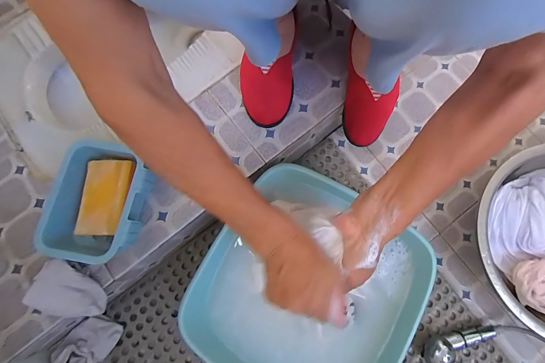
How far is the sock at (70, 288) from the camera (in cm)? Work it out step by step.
Opposite edges: (36, 274), (103, 312)
Real span: about 11.3 cm
Apparent span = sqrt((103 - 36)^2 + (312 - 274)^2) = 77 px
Focal length: about 280 px
Depth = focal length * real span / apparent span = 280 * 11.3 / 77 = 41.1 cm
